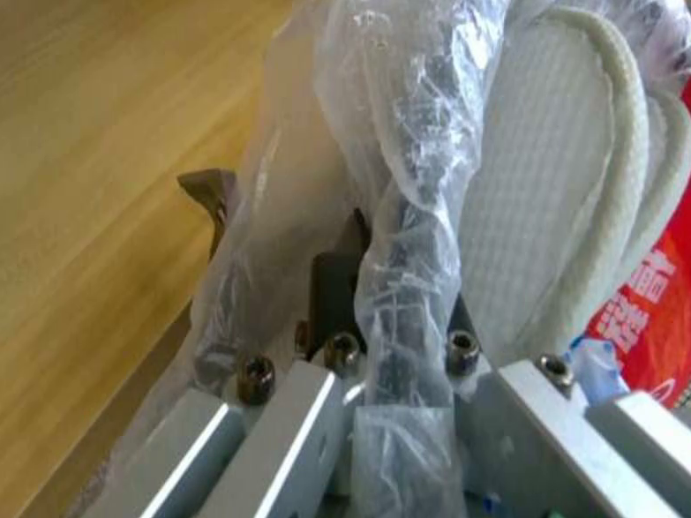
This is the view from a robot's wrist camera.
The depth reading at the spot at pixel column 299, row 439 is 79 mm.
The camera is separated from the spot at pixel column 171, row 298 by 252 mm.
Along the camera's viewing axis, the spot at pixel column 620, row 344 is 172 mm out.
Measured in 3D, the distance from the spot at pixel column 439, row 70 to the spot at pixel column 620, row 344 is 119 mm.
